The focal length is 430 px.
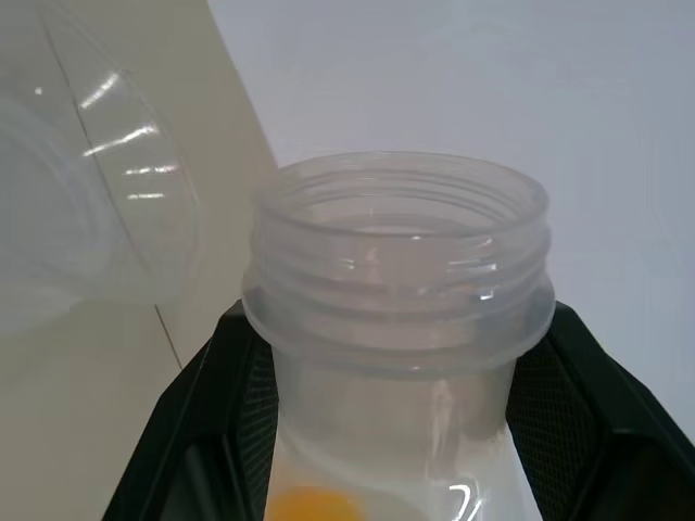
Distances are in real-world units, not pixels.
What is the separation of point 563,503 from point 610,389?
0.065 ft

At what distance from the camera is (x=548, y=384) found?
0.068 m

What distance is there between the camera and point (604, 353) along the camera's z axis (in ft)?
0.214

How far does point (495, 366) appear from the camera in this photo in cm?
6.9

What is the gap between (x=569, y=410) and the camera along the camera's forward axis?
0.063 m

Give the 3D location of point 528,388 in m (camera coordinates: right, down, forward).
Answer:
(0.032, 0.022, 0.073)

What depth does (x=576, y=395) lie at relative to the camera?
6.2 cm

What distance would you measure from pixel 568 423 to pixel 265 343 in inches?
1.89

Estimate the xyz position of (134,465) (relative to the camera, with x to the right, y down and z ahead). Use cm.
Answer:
(-2.9, 2.8, 5.9)

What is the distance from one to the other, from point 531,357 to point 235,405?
0.160 ft

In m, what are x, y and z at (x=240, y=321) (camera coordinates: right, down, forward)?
(-0.017, 0.010, 0.070)

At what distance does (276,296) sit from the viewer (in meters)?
0.072

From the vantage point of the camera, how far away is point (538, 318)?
0.071 metres

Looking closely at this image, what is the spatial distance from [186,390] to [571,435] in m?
0.057

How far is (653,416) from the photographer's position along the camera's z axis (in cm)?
5.9

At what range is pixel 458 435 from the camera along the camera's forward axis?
0.080 m
